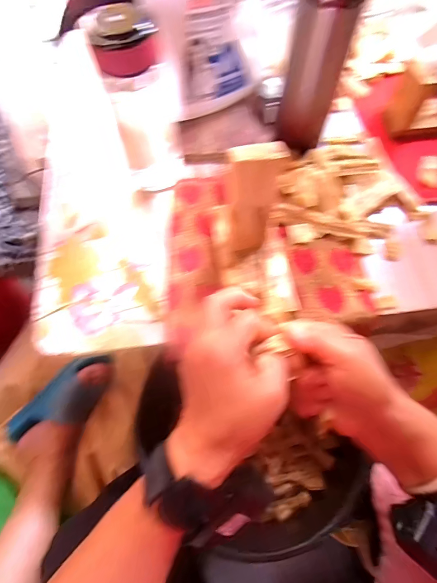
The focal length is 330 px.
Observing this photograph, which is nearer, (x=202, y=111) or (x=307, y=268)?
(x=307, y=268)

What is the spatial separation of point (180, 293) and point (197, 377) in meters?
0.143

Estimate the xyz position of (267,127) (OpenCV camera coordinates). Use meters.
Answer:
(0.070, -0.232, 0.472)

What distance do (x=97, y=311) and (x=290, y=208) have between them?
25.6cm

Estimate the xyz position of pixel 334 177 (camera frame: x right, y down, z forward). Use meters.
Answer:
(0.144, -0.142, 0.413)

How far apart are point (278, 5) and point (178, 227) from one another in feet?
0.990

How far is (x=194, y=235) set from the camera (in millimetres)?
399

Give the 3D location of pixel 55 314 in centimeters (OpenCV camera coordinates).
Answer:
(-17.7, 2.6, 35.9)

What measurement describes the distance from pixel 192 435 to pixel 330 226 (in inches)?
11.32

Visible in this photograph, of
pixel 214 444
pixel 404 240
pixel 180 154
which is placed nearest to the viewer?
pixel 214 444

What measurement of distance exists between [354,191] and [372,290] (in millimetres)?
132

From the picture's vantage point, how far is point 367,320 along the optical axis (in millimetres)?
361

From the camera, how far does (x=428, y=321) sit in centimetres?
42.5

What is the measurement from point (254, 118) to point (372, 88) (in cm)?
19.1

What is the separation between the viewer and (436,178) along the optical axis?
1.402ft

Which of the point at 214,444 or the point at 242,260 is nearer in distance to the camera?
the point at 214,444

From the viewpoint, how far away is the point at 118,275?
38.5cm

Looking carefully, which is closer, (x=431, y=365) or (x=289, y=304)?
(x=289, y=304)

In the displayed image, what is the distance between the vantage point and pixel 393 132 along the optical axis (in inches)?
18.32

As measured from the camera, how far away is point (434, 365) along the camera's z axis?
1.735ft

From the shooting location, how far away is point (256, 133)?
0.472 m

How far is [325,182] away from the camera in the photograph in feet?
1.332

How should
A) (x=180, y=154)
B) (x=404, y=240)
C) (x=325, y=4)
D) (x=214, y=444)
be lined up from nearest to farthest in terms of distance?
(x=214, y=444) < (x=325, y=4) < (x=404, y=240) < (x=180, y=154)
